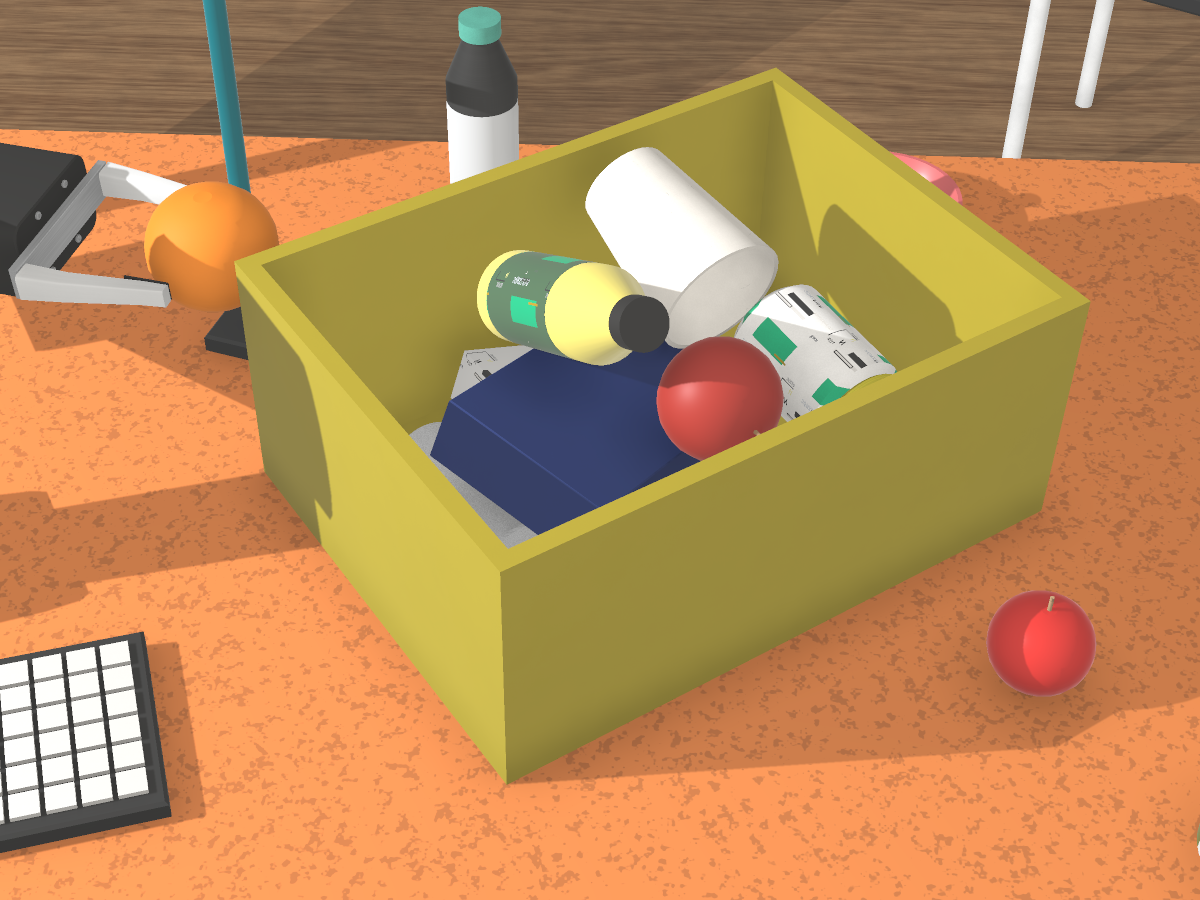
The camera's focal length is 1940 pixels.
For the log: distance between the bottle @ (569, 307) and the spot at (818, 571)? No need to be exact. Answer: The spot at (818, 571) lies at a distance from the bottle @ (569, 307) of about 22 centimeters.
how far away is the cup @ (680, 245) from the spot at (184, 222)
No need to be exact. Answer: The real-world distance between the spot at (184, 222) and the cup @ (680, 245) is approximately 29 centimeters.
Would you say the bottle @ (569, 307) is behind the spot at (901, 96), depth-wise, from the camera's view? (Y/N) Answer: N
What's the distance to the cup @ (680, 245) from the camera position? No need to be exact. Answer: Measured from the camera, the cup @ (680, 245) is 116 centimeters away.
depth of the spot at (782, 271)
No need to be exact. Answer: From the lens, the spot at (782, 271) is about 137 centimeters away.
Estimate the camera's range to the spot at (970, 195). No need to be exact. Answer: The picture puts the spot at (970, 195) at a depth of 149 centimeters.
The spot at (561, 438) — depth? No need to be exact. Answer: The distance from the camera to the spot at (561, 438) comes out to 110 centimeters.
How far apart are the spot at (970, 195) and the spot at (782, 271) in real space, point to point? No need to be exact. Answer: The 3D distance between the spot at (970, 195) and the spot at (782, 271) comes to 21 centimeters.
